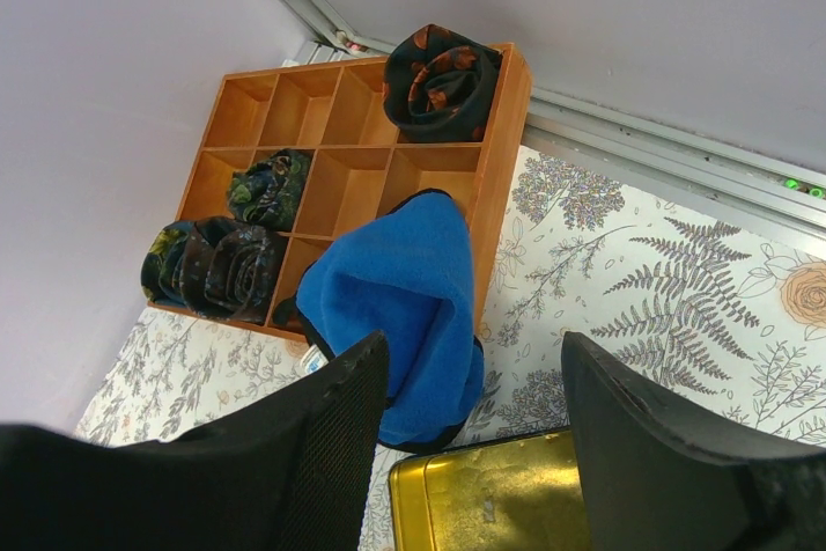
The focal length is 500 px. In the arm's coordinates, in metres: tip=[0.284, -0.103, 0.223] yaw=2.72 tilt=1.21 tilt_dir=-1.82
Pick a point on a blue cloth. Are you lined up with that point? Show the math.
Blue cloth: at (386, 283)
Going straight down, the gripper lands at: (614, 394)
Gap right in the picture ≈ -0.108 m
Gap up in the picture ≈ 0.062 m
Picture right, in the arm's axes = (cos(yaw), sin(yaw)) = (cos(2.72), sin(2.72)) = (-0.912, 0.409)
Picture up, in the arm's axes = (-sin(yaw), cos(yaw)) = (-0.409, -0.912)
Move = gap right × picture right + gap up × picture up = -0.108 × (-0.912, 0.409) + 0.062 × (-0.409, -0.912) = (0.073, -0.101) m
New position = tip + move = (0.284, -0.103) + (0.073, -0.101) = (0.357, -0.204) m
Length of the move = √(0.073² + (-0.101)²) = 0.125 m
Lined up (within 0.02 m)? 0.125 ≥ 0.02, so no
